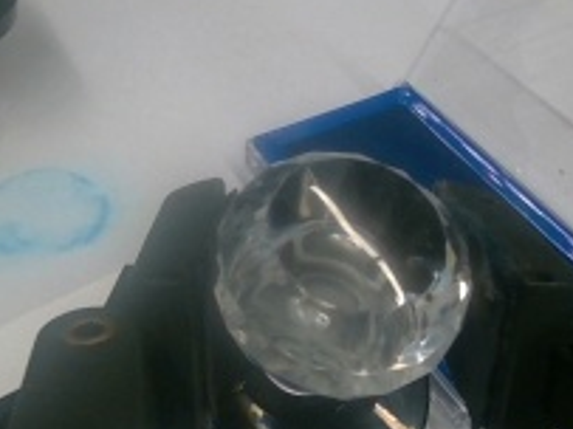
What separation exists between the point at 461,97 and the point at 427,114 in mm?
49

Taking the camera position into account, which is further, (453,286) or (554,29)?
(554,29)

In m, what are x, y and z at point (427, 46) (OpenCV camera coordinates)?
(0.078, -0.093, 0.341)

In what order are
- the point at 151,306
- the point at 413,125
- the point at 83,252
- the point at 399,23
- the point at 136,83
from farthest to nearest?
the point at 399,23, the point at 136,83, the point at 413,125, the point at 83,252, the point at 151,306

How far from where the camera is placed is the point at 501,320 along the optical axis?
0.256 ft

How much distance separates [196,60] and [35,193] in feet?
0.365

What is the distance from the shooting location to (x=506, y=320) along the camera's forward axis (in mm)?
77

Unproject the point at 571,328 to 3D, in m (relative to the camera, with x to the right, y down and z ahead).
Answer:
(0.035, 0.014, 0.076)

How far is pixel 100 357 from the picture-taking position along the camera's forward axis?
0.216 feet

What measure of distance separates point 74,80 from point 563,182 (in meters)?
0.233

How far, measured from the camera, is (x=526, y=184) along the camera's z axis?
0.275 meters

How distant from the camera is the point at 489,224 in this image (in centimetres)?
8.8

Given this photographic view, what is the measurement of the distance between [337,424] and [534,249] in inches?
1.55

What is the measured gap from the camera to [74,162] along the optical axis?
258 millimetres

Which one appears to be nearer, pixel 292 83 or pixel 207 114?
pixel 207 114

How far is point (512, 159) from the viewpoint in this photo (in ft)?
0.938

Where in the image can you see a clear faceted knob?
(342, 263)

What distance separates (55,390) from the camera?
61 millimetres
